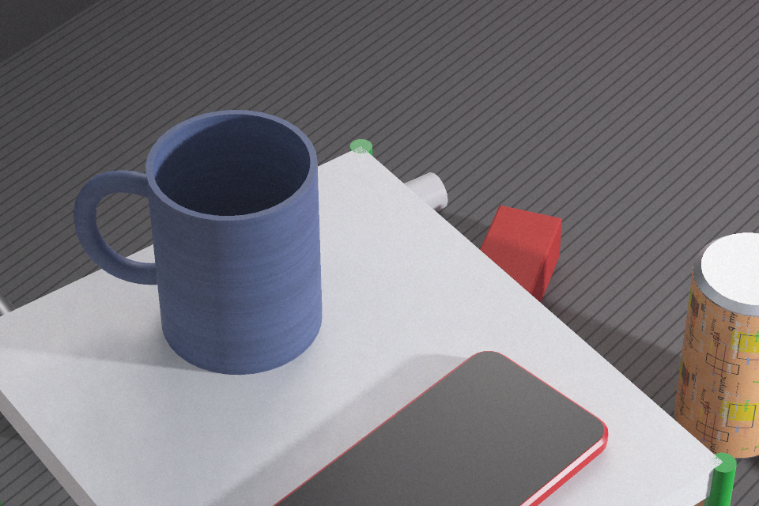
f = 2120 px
The mug at pixel x=224, y=264 sits 0.9 metres from the camera.
The straight-line distance between the mug at pixel x=224, y=264 and the spot at x=44, y=264 is 0.5 metres.
The spot at x=387, y=246 appears at a camera distance of 1.0 metres.
In camera coordinates, the spot at x=8, y=468 has a depth of 1.2 metres.
The spot at x=44, y=264 appears at a camera distance of 1.3 metres.
The distance from the camera to the spot at x=124, y=85 is 1.5 metres.
